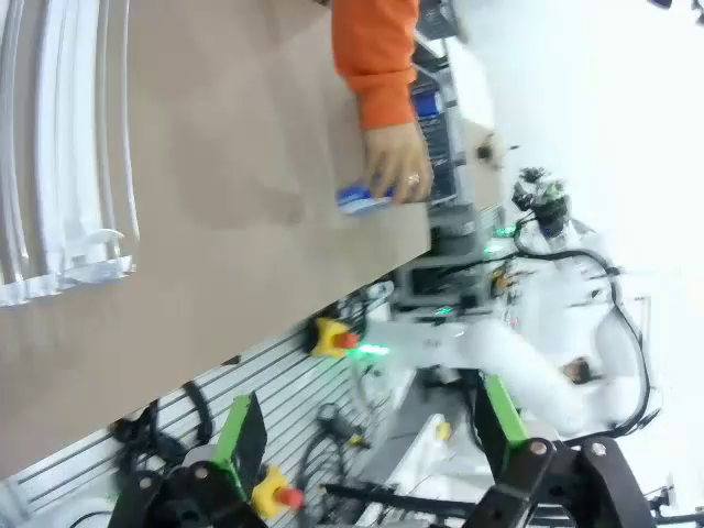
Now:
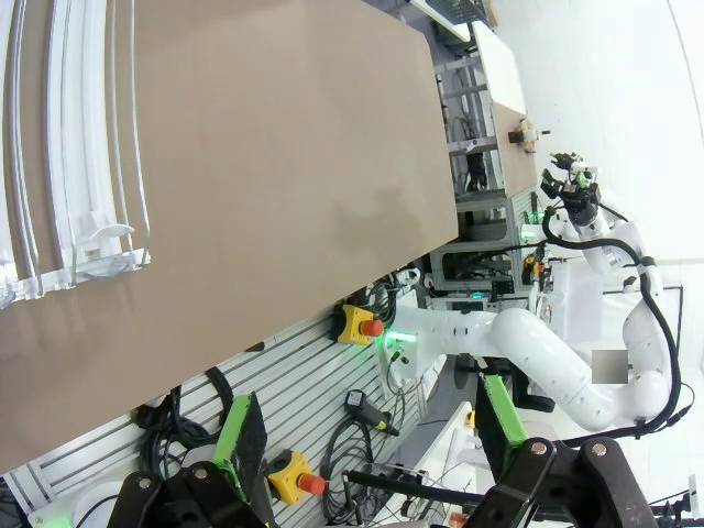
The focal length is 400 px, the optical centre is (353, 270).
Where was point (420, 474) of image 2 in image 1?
[392, 487]
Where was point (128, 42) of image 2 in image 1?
[118, 45]
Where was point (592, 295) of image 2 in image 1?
[558, 307]
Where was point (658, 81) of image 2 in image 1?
[626, 99]
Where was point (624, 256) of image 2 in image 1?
[594, 266]
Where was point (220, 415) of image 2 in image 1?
[198, 428]
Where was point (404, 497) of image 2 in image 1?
[379, 509]
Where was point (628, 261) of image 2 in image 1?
[598, 271]
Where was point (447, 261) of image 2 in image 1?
[414, 276]
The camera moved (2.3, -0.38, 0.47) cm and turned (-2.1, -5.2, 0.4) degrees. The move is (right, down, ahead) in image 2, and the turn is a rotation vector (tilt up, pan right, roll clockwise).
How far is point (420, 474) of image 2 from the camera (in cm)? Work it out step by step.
Match in image 1: (392, 487)
Lens distortion: too large to triangulate
Depth by eye ~ 92.8 cm
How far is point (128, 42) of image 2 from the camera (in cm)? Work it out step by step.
Match in image 1: (118, 45)
Lens distortion: too large to triangulate
Depth by eye ~ 34.9 cm
